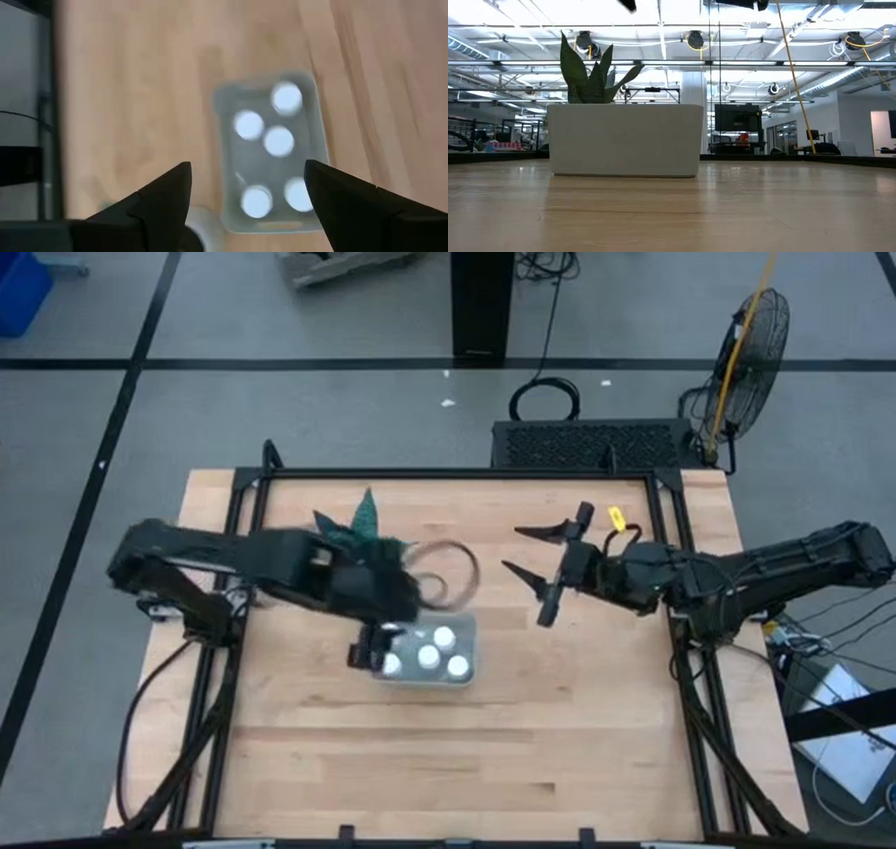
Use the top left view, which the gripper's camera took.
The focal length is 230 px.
* **the round caps at x=278, y=140 real width:** 1.5 inches
* **sensor-to-round caps at x=278, y=140 distance:** 11.3 inches
